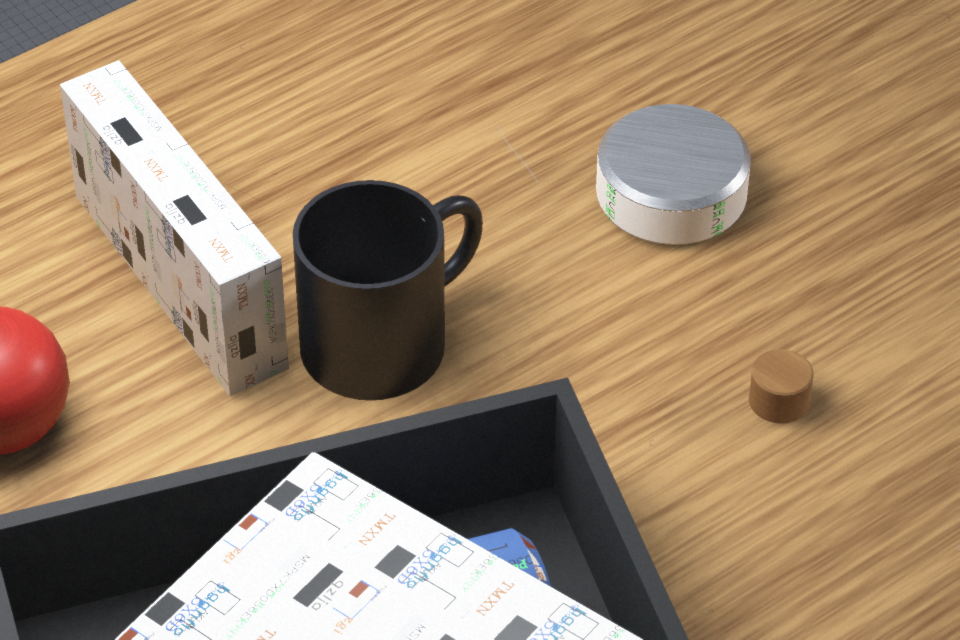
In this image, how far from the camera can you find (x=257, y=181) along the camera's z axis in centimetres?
158.1

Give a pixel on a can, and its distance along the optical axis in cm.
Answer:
(672, 174), 153.7 cm

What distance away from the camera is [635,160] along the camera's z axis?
1544 mm

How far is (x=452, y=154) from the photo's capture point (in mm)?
1597

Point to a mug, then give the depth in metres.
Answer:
[380,318], 1.424 metres

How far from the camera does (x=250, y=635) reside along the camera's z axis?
1245 mm

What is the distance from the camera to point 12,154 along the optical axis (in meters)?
1.595

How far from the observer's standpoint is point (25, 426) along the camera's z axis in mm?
1408

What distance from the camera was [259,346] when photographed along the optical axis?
1.457 metres

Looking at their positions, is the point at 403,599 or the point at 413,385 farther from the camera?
the point at 413,385

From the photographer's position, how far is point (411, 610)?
1.227 meters

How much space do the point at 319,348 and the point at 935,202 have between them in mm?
369

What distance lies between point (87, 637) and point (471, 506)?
0.205 meters

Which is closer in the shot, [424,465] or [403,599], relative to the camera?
[403,599]

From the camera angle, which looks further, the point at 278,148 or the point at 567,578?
the point at 278,148

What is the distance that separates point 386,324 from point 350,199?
7.7 centimetres

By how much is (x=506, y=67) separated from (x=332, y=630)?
510 millimetres

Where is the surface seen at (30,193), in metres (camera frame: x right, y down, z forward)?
(-0.254, -0.071, 1.574)

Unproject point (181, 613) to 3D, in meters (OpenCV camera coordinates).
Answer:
(-0.136, 0.133, 1.267)
